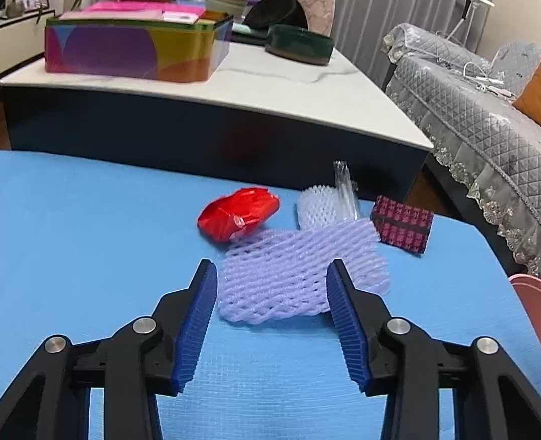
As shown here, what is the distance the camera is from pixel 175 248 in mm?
277

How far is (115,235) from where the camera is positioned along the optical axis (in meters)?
0.269

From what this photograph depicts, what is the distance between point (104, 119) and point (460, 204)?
1.036m

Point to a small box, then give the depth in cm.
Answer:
[403, 224], 33.9 cm

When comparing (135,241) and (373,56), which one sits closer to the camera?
(135,241)

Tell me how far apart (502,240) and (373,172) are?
643mm

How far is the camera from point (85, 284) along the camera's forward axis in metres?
0.223

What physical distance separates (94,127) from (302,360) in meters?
0.334

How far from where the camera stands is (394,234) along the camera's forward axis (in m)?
0.340

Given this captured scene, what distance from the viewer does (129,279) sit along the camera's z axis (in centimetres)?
23.9

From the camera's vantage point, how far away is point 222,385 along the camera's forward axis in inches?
7.60

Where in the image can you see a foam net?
(298, 274)

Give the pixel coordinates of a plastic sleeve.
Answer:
[346, 188]

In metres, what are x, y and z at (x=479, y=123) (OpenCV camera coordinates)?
(0.695, -0.301, 0.823)

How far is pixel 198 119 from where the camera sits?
31.6 centimetres

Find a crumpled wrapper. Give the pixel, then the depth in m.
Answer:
(238,213), 0.274 m

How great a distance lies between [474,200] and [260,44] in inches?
31.35

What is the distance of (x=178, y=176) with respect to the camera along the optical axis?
1.161 ft

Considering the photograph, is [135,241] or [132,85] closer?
[135,241]

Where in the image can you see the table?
(47, 264)

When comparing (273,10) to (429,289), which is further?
(273,10)

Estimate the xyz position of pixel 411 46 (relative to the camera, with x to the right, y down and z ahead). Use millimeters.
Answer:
(767, -915, 1354)
